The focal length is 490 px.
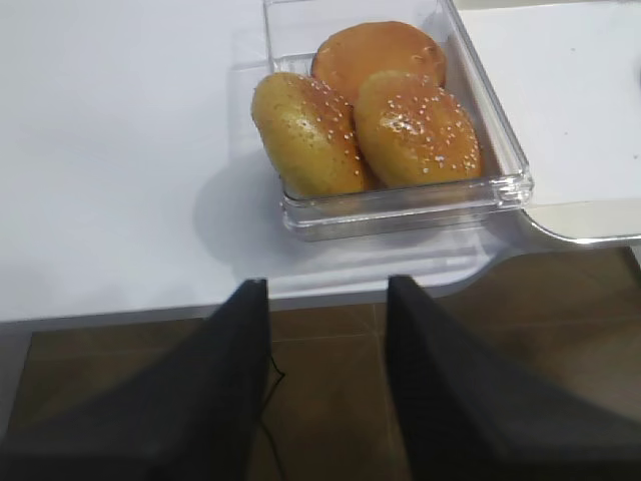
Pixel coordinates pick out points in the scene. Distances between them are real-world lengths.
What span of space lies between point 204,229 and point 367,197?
0.369 ft

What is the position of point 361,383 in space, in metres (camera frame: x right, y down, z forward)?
(0.081, 0.339, 1.009)

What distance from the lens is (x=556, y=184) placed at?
0.312 meters

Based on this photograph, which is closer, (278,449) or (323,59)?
(323,59)

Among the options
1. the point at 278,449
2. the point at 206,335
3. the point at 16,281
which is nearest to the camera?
the point at 206,335

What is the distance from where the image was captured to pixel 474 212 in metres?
0.252

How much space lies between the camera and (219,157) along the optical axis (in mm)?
341

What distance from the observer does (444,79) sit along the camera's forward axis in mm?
333

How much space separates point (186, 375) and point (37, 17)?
1.619 feet

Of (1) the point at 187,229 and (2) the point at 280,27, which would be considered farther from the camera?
(2) the point at 280,27

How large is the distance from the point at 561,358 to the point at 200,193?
3.127ft

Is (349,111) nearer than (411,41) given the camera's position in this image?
Yes

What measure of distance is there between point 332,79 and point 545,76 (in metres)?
0.170

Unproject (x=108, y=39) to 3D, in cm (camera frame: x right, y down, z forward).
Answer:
(-18.4, -15.4, 42.8)

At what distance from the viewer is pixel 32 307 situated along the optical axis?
27.7 cm

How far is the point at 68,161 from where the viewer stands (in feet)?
1.129

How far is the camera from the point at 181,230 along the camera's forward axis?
30.3 centimetres

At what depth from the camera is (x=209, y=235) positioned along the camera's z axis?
0.300 meters

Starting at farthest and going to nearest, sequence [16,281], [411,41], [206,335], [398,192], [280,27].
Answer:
[280,27], [411,41], [16,281], [398,192], [206,335]

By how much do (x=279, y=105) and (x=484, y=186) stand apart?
111 millimetres

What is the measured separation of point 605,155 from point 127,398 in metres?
0.341

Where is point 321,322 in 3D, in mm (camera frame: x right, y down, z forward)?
(-1, 232, 1092)

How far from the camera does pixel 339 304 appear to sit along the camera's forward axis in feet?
0.908
